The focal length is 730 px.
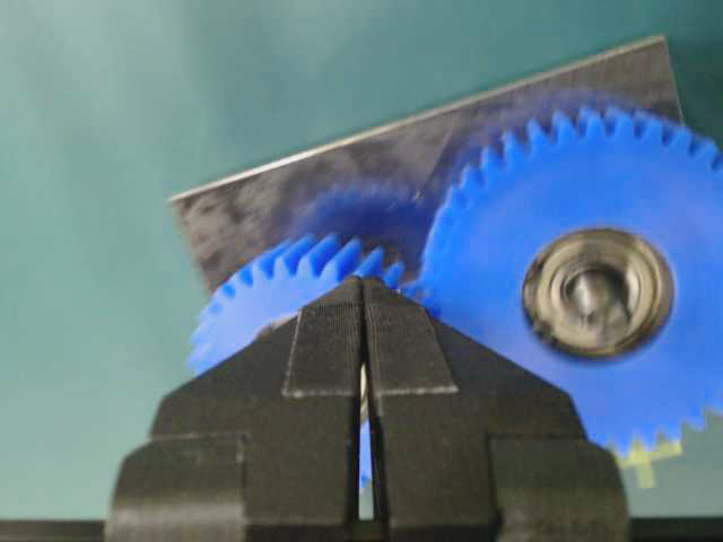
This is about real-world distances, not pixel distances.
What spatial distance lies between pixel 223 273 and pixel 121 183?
1.92 inches

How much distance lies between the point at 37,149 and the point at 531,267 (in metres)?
0.167

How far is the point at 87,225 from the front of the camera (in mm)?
249

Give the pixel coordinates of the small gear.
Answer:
(287, 287)

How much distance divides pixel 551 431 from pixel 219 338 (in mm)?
115

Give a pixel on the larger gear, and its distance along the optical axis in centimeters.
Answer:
(589, 294), 17.0 centimeters

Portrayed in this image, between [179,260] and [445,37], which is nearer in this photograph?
[445,37]

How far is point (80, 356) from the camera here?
10.56 inches

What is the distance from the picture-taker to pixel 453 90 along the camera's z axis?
8.48 inches

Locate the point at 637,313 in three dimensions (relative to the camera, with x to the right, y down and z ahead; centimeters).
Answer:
(6.6, 0.7, 17.3)

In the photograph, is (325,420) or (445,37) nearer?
(325,420)

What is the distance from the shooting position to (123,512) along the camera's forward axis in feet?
0.263

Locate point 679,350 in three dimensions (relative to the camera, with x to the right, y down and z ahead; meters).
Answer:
(0.076, 0.016, 0.173)

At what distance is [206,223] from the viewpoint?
22.4cm

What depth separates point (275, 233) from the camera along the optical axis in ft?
0.727

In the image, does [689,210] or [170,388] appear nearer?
[689,210]

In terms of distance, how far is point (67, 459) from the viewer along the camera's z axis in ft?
0.937

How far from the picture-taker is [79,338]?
10.45 inches

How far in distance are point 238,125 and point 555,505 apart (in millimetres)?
177
